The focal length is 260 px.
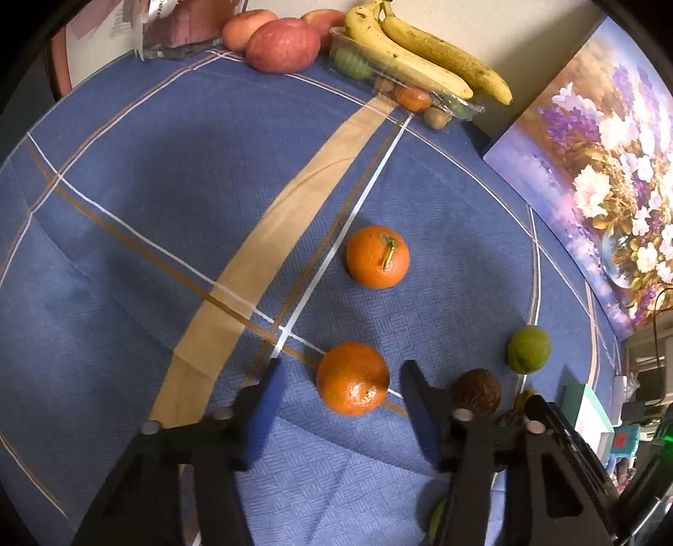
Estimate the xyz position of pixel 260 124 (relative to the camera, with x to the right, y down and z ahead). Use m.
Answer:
(-0.061, -0.130, 0.159)

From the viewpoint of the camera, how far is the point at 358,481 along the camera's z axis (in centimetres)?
11.7

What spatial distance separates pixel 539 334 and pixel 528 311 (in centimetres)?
4.8

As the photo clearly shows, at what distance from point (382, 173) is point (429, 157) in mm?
70

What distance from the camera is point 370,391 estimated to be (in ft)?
0.35

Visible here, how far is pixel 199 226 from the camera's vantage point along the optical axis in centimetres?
12.6

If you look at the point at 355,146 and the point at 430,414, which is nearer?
the point at 430,414

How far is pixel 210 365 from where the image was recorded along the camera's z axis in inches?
4.38

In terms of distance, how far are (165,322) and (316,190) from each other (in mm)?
119

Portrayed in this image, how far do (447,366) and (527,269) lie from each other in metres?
0.15

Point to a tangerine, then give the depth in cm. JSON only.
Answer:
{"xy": [352, 378], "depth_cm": 10.6}

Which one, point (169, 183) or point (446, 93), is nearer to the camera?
point (169, 183)

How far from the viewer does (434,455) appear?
2.65 inches

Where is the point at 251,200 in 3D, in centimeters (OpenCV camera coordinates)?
(-5.2, -5.6, 14.0)

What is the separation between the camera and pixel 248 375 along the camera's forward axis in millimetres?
116

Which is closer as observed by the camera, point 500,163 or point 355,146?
point 355,146

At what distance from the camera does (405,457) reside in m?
0.13

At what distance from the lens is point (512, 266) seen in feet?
0.67
